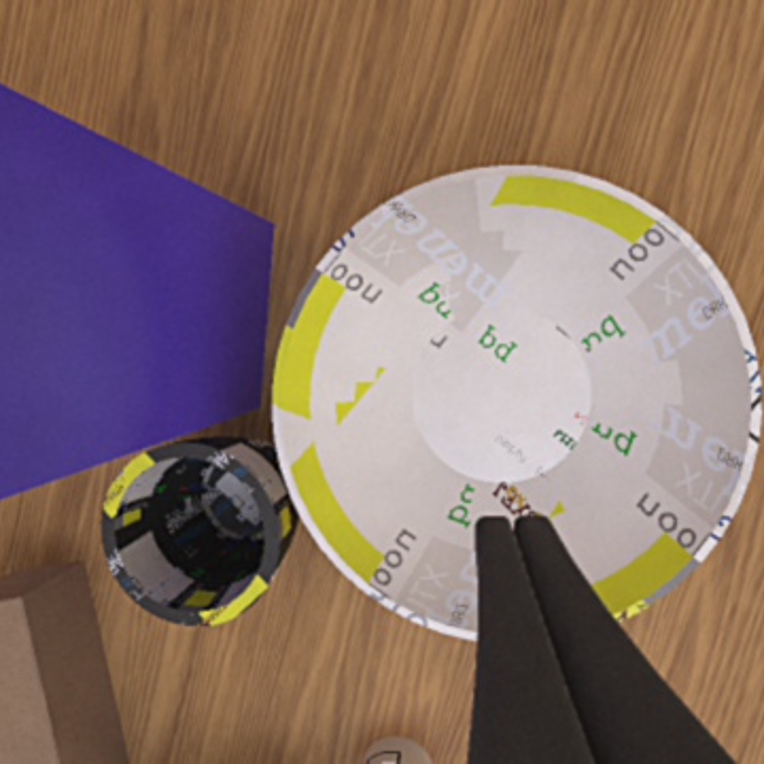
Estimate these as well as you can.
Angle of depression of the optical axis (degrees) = 80
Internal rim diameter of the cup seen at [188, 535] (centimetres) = 5.1
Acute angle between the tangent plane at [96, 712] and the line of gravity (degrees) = 0
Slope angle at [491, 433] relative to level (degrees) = 0
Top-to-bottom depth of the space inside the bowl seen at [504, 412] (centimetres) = 4.8
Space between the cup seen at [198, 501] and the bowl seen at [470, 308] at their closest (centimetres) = 0.5
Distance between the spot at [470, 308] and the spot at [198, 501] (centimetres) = 13.2
